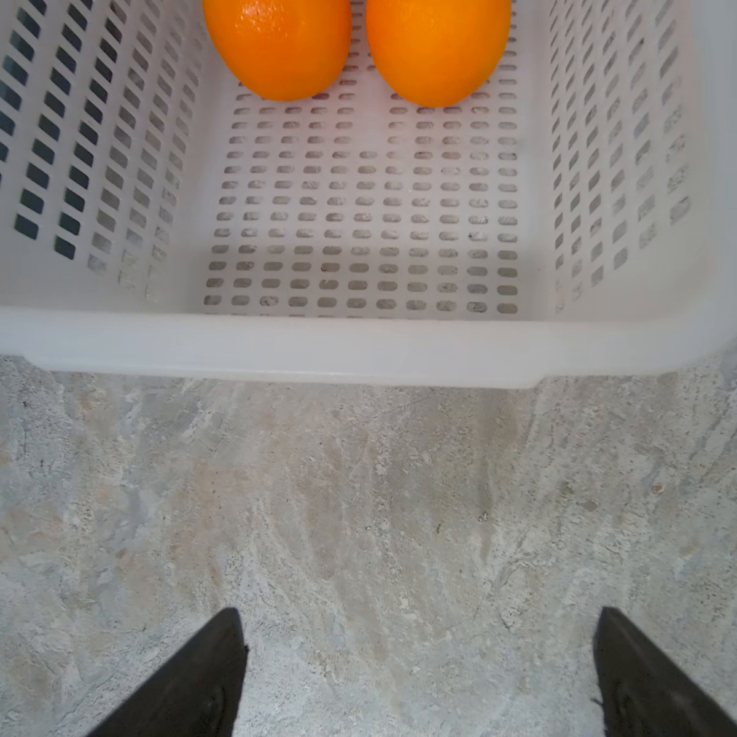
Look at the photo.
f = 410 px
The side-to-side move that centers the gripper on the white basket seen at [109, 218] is 14.1 centimetres left.
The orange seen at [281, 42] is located 24.9 centimetres from the end effector's fingertips.
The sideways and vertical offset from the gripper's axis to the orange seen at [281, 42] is 6.8 centimetres left and 14.1 centimetres up.
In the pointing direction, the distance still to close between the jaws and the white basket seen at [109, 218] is 14.0 centimetres.
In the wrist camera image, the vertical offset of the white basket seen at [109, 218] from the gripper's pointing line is 6.9 centimetres up.
